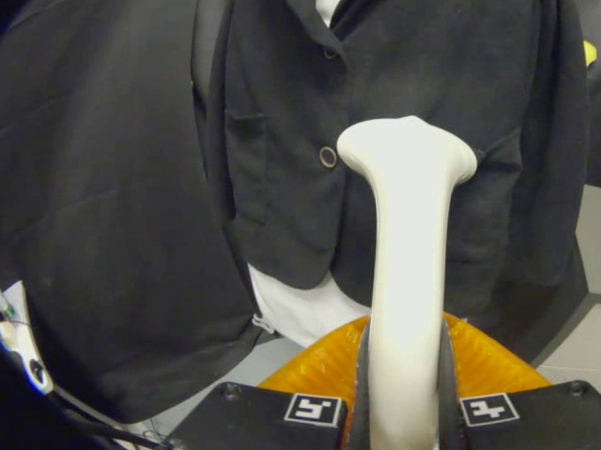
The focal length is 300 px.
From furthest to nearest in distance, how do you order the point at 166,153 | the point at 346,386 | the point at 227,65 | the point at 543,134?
the point at 166,153 > the point at 227,65 > the point at 543,134 > the point at 346,386

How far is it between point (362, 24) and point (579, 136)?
0.26 m

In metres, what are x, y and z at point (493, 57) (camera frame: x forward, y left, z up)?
(0.182, -0.153, 0.169)

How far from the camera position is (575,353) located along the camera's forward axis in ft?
0.71

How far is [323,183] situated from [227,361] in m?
1.36

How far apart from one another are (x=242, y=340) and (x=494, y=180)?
1503 mm

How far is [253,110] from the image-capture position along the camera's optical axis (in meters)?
0.34

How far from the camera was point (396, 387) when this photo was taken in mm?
96

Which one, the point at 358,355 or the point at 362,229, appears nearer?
the point at 358,355

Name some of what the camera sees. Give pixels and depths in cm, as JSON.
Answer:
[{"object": "black jacket", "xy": [401, 99], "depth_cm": 24.2}, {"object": "white garment steamer", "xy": [406, 268], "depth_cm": 12.0}]

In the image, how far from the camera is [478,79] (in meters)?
0.20

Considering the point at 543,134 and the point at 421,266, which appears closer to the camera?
the point at 421,266

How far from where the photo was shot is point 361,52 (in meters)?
0.24

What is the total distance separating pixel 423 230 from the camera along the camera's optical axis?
0.12m

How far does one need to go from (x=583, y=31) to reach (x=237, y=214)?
0.82 metres

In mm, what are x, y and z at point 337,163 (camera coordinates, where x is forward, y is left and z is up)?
(302, -36, 71)

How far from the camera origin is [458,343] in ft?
0.33

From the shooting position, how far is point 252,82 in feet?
1.07
